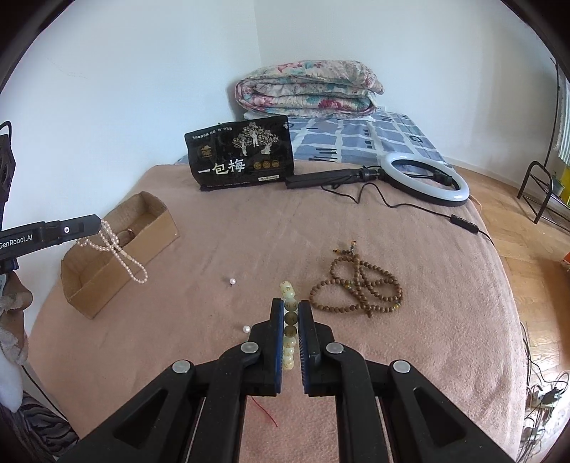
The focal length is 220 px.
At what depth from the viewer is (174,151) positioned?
2.377 ft

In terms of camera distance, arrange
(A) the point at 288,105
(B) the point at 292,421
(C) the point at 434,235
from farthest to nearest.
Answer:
(A) the point at 288,105 → (C) the point at 434,235 → (B) the point at 292,421

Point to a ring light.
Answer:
(426, 178)

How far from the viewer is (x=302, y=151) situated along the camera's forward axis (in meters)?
0.65

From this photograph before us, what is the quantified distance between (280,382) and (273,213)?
35.4 centimetres

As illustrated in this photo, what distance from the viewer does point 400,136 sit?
2.530 ft

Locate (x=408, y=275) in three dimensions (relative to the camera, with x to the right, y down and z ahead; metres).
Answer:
(0.174, 0.040, 0.278)

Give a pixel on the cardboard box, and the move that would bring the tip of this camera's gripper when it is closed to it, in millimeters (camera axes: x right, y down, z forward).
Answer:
[107,285], offset (-302, 27, 142)

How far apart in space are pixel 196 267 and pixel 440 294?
36.9cm

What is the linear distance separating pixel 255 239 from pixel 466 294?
34.8 cm

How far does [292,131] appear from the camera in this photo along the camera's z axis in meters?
0.79

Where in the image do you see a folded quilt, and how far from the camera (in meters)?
[310,89], 0.868 meters

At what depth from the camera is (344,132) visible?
0.78m

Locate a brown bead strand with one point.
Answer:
[356, 285]

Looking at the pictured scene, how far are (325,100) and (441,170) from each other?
0.69m

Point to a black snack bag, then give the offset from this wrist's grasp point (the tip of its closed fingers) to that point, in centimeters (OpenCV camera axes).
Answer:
(242, 157), offset (-9.9, -23.5, 31.8)

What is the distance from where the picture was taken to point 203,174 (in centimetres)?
46.1

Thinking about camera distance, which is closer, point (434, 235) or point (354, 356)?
point (354, 356)

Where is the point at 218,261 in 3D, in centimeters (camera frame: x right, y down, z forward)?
(-10.7, 2.1, 33.0)

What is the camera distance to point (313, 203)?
0.41 m

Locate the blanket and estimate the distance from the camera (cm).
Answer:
[232, 232], 37.6 cm

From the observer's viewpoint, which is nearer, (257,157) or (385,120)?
(257,157)

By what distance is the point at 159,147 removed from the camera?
2.123ft
